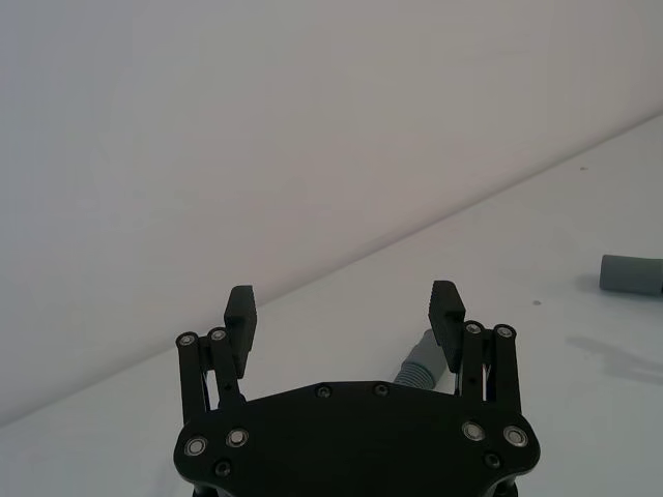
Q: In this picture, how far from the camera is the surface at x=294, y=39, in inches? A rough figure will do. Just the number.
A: 13
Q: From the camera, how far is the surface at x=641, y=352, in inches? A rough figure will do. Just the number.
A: 11
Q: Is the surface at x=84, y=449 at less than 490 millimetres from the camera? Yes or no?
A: yes
